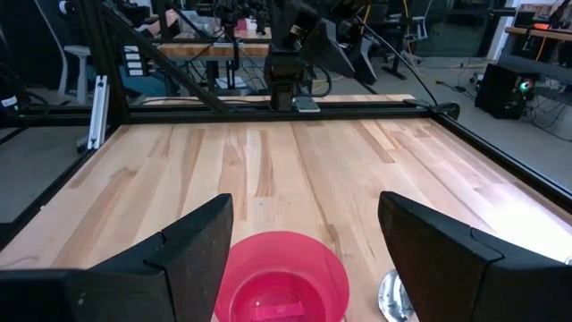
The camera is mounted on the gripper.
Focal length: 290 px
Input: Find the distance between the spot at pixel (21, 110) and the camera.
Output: 62.3 centimetres
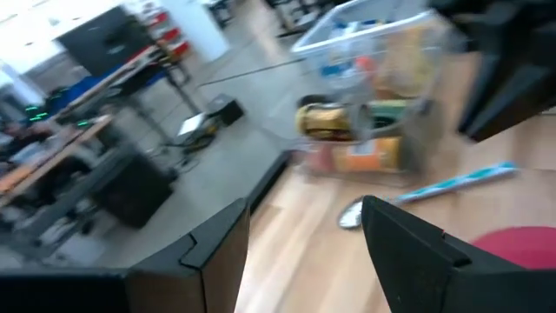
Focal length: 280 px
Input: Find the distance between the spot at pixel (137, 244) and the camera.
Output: 233.9 centimetres
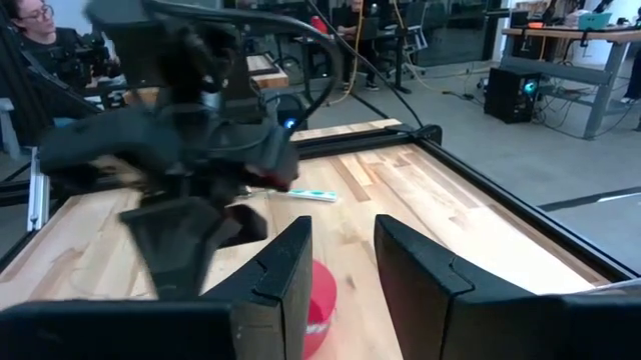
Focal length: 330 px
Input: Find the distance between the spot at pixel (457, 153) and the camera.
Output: 273.2 centimetres
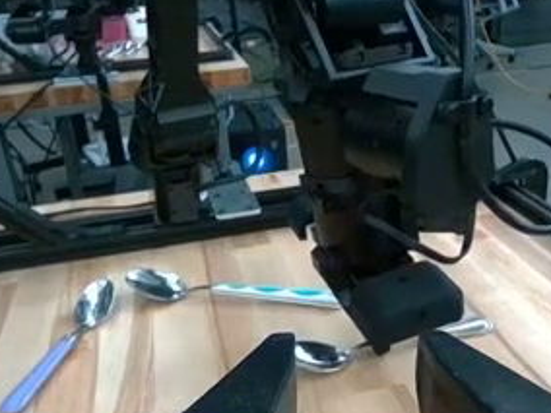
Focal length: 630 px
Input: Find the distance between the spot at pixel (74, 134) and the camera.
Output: 258.4 centimetres
